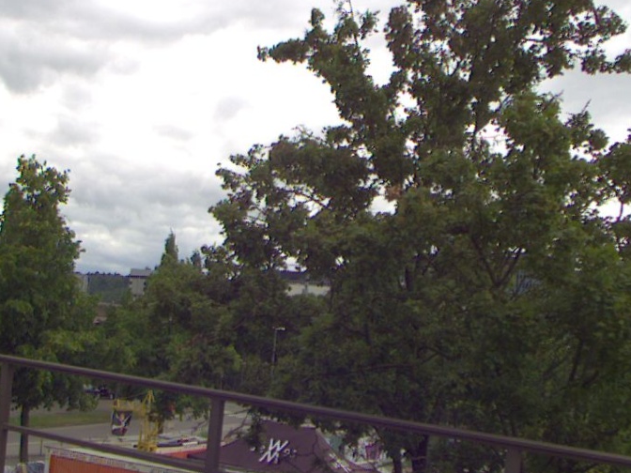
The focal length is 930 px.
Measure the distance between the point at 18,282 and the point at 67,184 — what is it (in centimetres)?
540

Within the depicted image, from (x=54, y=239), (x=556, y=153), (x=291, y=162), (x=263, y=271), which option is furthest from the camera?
(x=54, y=239)

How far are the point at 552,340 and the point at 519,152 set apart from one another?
118cm

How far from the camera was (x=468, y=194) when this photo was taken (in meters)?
6.78

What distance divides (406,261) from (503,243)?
67 cm

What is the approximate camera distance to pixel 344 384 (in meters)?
7.18

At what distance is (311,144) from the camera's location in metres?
8.46

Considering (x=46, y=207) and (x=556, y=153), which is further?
(x=46, y=207)

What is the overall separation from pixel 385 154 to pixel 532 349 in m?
2.68

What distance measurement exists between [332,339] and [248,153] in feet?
10.4

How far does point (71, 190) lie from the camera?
129ft

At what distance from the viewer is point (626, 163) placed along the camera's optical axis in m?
6.62

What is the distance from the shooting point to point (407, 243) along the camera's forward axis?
5.75 metres

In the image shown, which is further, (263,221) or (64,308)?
(64,308)

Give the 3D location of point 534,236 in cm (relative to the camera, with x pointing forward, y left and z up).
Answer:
(579, -132, -1)

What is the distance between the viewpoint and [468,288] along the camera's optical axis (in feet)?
22.7

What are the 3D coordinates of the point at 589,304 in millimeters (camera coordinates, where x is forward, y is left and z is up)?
(5607, -1613, -397)

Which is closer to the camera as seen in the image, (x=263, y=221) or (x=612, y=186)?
(x=612, y=186)

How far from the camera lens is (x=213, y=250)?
1075 centimetres

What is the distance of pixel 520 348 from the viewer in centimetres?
593

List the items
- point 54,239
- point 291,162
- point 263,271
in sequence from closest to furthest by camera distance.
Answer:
point 291,162 → point 263,271 → point 54,239

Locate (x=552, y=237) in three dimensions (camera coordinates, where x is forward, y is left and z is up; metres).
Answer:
(5.71, -1.41, -0.02)

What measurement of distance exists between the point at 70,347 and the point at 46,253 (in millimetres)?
4154
